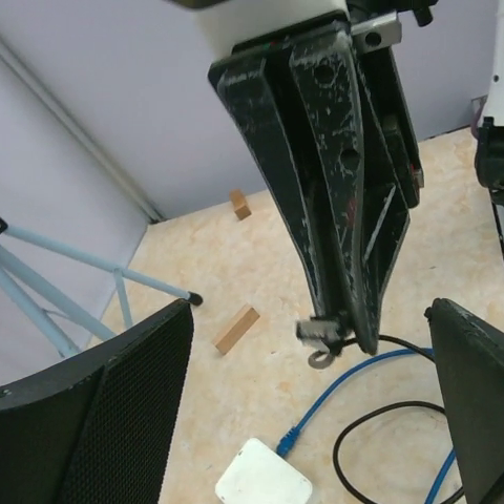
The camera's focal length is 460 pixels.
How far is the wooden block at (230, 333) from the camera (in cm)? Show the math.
Physical size ≈ 7.4 cm
Edges: (217, 348), (253, 309)
Size in the image = √((253 - 217)² + (348 - 309)²) = 53 px
Depth = focal length · physical size / size in the image = 460 · 7.4 / 53 = 64.2 cm
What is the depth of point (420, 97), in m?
0.79
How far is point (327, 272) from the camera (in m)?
0.19
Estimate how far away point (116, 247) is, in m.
0.96
